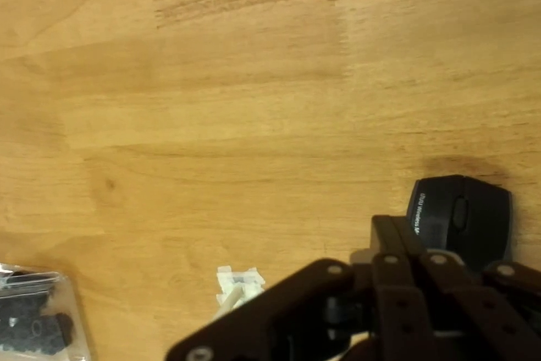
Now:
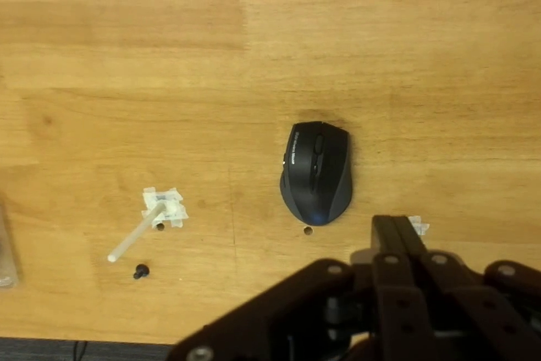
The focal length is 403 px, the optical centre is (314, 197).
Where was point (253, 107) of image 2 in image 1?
[357, 159]
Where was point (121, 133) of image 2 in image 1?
[190, 199]
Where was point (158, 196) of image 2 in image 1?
[234, 278]
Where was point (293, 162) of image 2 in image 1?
hidden
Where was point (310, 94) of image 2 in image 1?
[446, 135]
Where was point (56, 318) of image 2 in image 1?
out of view
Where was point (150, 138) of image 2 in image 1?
[224, 205]
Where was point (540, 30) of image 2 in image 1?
out of view
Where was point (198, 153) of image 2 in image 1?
[284, 224]
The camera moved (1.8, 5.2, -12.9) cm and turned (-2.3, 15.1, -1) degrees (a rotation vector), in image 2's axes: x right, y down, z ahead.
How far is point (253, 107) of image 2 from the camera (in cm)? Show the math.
In image 1: (357, 159)
Lens distortion: small
Without the rotation = (357, 159) rotated by (2.3, -15.1, 1) degrees = (251, 142)
Shift in y = 142 - 107 = 35 px
Pixels from centre = 142 - 197 = -55 px
Depth = (focal length * move down - pixels from centre * move ahead) / shift = (403 * 5.2 - (-55) * (-12.9)) / 35 = (2095.6 - 709.5) / 35 = 1386.1 / 35 = 39.6 cm
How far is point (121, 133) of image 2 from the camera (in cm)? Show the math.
In image 1: (190, 199)
Lens distortion: small
Without the rotation = (190, 199) rotated by (2.3, -15.1, 1) degrees = (60, 178)
Shift in x = 60 - 121 = -61 px
Pixels from centre = 60 - 314 = -254 px
Depth = (focal length * move right - pixels from centre * move ahead) / shift = (403 * 1.8 - (-254) * (-12.9)) / (-61) = (725.4 - 3276.6) / (-61) = -2551.2 / (-61) = 41.8 cm
